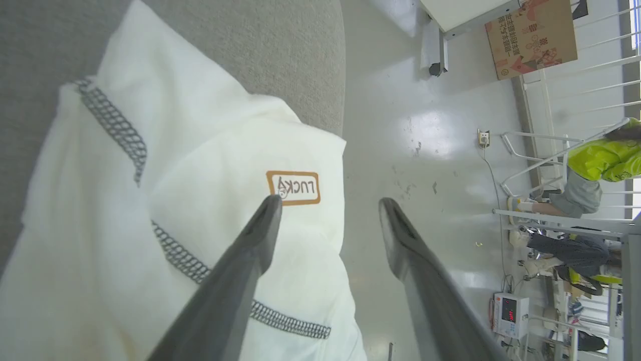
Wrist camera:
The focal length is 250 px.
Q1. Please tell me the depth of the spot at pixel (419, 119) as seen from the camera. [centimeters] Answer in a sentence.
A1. The spot at pixel (419, 119) lies at roughly 106.6 cm from the camera.

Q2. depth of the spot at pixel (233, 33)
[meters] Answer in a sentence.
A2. Along the camera's viewing axis, the spot at pixel (233, 33) is 0.148 m out.

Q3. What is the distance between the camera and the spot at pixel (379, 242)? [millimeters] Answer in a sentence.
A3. Seen from the camera, the spot at pixel (379, 242) lies at a depth of 826 mm.

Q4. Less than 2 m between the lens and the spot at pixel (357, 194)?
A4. Yes

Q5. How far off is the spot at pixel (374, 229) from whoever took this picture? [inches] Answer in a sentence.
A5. Seen from the camera, the spot at pixel (374, 229) lies at a depth of 32.1 in.

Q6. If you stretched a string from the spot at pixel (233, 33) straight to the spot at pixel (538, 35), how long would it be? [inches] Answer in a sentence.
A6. The direct distance between the spot at pixel (233, 33) and the spot at pixel (538, 35) works out to 91.8 in.

